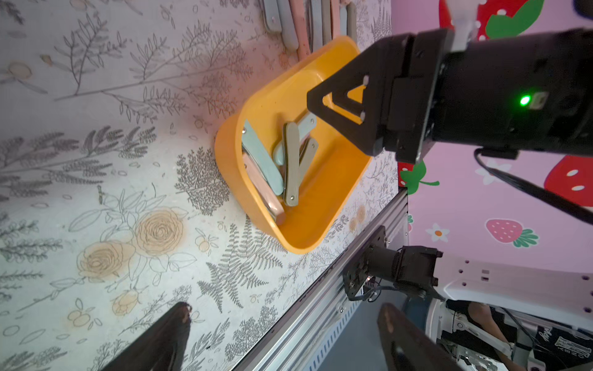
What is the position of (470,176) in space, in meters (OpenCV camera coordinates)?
(0.478, -0.038, 0.543)

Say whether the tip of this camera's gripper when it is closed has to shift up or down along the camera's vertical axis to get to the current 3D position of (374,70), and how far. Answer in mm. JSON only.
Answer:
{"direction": "up", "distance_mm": 128}

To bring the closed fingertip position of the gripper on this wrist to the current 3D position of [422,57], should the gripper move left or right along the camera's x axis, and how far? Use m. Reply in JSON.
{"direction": "right", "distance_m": 0.077}

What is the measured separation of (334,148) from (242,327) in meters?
0.279

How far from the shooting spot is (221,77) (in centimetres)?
21.5

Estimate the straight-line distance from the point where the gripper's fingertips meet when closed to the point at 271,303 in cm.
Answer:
21.5

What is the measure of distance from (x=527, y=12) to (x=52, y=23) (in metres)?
0.703

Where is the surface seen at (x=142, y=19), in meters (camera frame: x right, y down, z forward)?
(-0.117, -0.130, 0.166)

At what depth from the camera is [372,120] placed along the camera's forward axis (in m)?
0.150

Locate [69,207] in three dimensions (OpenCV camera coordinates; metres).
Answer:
(-0.154, 0.010, 0.145)

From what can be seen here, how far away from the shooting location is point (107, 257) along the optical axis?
0.161 m

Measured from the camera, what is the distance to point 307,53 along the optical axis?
29.1 cm

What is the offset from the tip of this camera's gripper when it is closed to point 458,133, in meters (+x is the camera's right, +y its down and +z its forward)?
(0.109, -0.086, 0.038)

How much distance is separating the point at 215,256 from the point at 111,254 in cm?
8.8

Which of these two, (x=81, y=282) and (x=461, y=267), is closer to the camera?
(x=81, y=282)

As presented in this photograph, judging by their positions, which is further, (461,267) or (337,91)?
(461,267)

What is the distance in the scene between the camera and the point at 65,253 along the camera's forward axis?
0.145 m

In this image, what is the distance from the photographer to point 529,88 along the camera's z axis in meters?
0.109

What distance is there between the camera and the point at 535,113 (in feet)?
0.359

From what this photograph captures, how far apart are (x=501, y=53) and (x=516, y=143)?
4.8 cm

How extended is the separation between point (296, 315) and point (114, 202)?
28.1 centimetres

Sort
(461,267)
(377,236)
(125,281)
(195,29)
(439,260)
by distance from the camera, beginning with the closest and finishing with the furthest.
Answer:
(125,281) < (195,29) < (461,267) < (439,260) < (377,236)

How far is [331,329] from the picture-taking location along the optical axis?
393 millimetres

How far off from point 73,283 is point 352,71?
25.2 cm

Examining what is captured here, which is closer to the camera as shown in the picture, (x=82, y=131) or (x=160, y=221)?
(x=82, y=131)

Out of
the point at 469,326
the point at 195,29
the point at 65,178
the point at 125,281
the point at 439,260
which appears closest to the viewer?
the point at 65,178

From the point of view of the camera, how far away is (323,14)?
0.312 meters
